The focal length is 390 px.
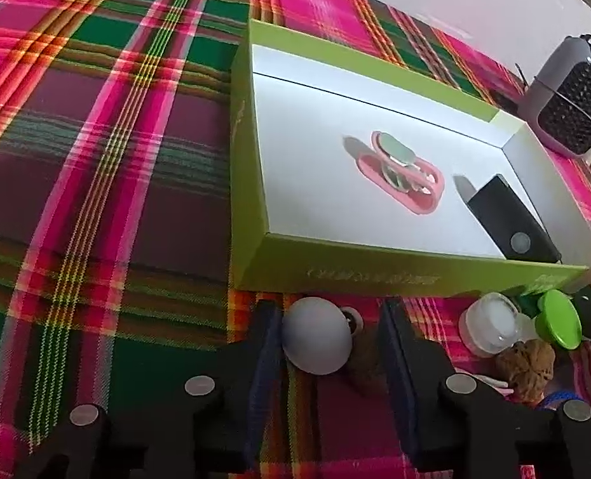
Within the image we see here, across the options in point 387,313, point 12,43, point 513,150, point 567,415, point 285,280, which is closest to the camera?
point 567,415

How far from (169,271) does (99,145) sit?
2.69 inches

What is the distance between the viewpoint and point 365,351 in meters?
0.125

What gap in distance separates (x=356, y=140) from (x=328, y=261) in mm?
116

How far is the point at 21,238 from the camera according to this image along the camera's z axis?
0.381ft

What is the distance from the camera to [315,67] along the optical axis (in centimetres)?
22.5

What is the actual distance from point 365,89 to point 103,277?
19.6 cm

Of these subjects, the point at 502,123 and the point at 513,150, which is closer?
the point at 502,123

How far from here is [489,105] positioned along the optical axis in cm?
25.5

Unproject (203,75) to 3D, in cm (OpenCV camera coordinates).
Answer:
(-5.4, -9.2, 20.5)

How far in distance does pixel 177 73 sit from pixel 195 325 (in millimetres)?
145

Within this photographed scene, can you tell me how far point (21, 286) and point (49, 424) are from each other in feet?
0.153

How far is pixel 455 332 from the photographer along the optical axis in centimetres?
16.5

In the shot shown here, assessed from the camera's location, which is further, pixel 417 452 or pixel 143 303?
pixel 143 303

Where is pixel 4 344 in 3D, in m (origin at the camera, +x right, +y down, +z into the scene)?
(-0.092, 0.035, 0.095)

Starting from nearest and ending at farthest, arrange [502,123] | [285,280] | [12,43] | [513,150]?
[285,280] < [12,43] < [502,123] < [513,150]

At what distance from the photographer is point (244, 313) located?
0.445 ft

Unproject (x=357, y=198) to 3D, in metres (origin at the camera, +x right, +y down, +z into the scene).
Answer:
(0.031, -0.020, 0.192)

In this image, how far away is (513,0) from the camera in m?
0.457

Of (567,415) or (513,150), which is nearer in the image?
(567,415)

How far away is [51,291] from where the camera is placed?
11.2 centimetres

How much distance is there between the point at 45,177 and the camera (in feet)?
0.436

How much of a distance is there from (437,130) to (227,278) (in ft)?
0.677
